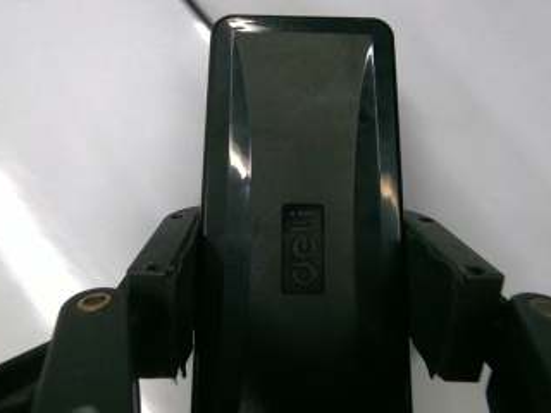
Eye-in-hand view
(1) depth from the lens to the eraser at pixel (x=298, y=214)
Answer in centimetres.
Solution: The camera is 7.6 cm from the eraser at pixel (x=298, y=214).
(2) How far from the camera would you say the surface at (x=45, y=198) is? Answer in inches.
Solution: That's 4.6 in.
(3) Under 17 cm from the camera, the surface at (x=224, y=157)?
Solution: Yes
